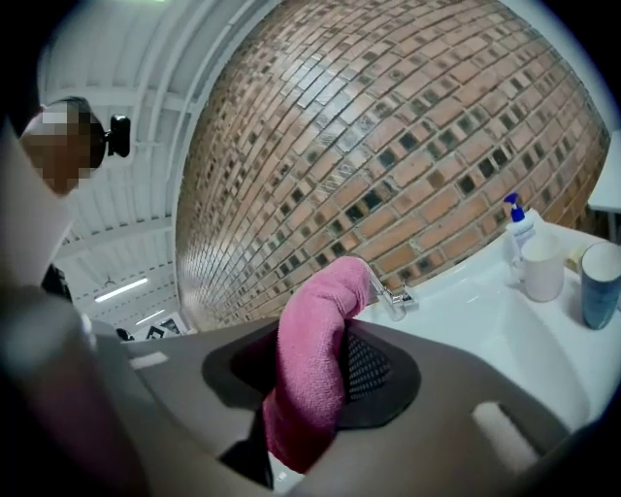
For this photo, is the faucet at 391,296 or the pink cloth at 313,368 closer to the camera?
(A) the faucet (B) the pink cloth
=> B
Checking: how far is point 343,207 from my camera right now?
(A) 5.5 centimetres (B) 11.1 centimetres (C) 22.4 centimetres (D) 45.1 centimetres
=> D
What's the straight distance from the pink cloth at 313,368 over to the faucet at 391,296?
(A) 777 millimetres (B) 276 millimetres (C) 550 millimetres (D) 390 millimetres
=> D
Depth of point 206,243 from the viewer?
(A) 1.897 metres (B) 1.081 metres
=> B
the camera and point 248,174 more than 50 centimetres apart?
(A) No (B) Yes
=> B
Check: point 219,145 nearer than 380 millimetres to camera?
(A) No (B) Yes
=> A
